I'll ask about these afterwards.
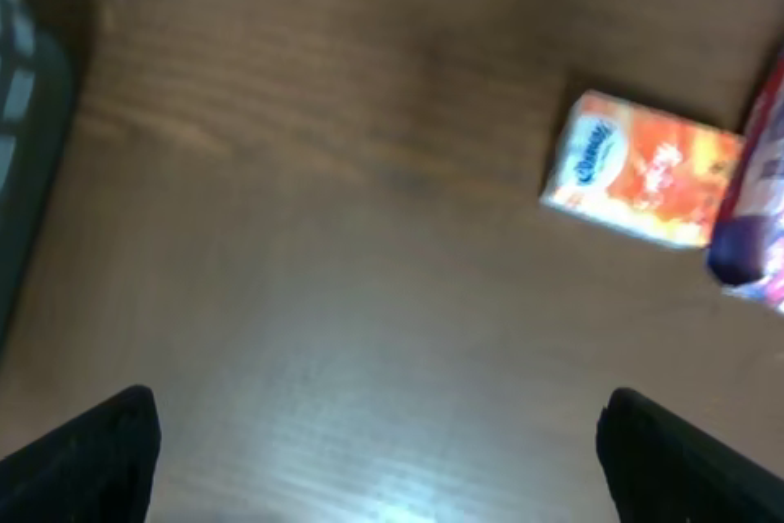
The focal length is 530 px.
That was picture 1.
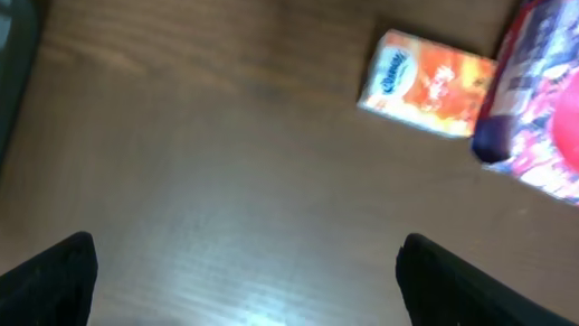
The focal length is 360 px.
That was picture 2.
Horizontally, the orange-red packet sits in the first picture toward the right.
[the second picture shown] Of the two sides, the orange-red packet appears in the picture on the right.
